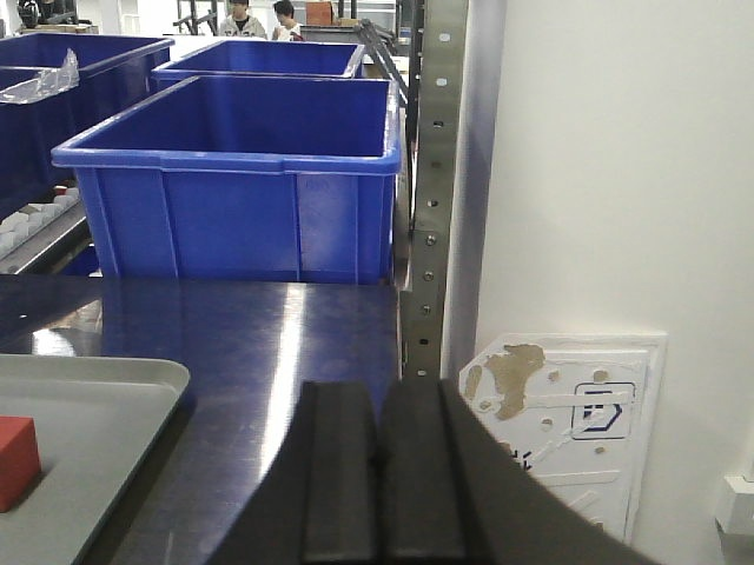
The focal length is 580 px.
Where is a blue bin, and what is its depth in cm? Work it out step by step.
Pixel: (229, 177)
Opposite edges: (77, 173), (394, 182)
Apparent size = √((394 − 77)² + (182 − 173)²) = 317 px
Actual size ≈ 32.5 cm
Depth = focal length × actual size / apparent size = 580 × 32.5 / 317 = 59.5 cm
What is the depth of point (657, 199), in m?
0.811
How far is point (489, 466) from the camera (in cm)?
8.3
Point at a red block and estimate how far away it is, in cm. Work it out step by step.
Pixel: (19, 453)
Opposite edges: (20, 417), (20, 496)
Apparent size = 496 − 417 = 79 px
Actual size ≈ 4.2 cm
Depth = focal length × actual size / apparent size = 580 × 4.2 / 79 = 30.8 cm
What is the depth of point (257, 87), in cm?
99.3
